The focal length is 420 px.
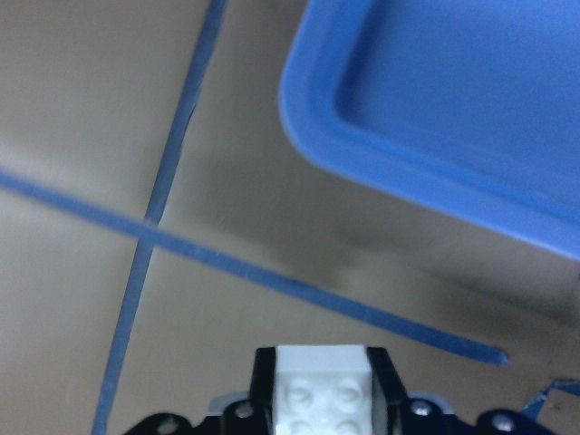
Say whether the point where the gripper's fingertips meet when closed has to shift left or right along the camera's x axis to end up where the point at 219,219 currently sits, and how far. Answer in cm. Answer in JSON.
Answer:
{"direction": "left", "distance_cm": 5.5}

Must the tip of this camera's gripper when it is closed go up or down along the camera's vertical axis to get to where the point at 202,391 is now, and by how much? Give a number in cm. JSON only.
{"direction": "down", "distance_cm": 4.9}

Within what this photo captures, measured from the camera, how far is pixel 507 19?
21.5 cm

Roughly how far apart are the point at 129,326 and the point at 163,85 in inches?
5.84

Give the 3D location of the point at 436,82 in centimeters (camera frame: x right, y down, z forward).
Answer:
(7.6, -7.2, 22.2)

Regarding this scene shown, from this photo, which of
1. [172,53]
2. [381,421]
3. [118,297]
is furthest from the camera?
[118,297]

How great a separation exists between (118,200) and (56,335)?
99mm

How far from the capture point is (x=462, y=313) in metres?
0.23

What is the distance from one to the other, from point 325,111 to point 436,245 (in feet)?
0.31

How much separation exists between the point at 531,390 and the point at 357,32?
0.714ft

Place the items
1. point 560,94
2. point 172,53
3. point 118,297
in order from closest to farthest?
point 560,94 < point 172,53 < point 118,297

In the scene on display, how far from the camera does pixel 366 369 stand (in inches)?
5.53

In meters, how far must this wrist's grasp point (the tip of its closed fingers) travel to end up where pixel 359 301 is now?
0.09

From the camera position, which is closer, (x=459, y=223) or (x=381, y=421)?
(x=381, y=421)

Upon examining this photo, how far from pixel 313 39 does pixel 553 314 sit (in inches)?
7.69

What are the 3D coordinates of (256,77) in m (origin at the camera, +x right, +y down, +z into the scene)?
(-0.020, -0.080, 0.236)

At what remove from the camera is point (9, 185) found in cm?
26.3

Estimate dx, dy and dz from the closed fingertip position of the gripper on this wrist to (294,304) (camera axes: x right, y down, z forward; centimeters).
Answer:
(-1.1, -0.7, 8.7)

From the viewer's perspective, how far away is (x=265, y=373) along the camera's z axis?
0.14 m

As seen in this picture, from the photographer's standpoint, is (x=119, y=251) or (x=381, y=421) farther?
(x=119, y=251)

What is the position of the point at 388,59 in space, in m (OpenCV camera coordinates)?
(0.051, -0.085, 0.223)

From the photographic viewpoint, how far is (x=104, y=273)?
0.853ft

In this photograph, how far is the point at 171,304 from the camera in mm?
257

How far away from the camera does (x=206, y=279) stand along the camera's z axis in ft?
0.83

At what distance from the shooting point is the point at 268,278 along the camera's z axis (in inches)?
9.73
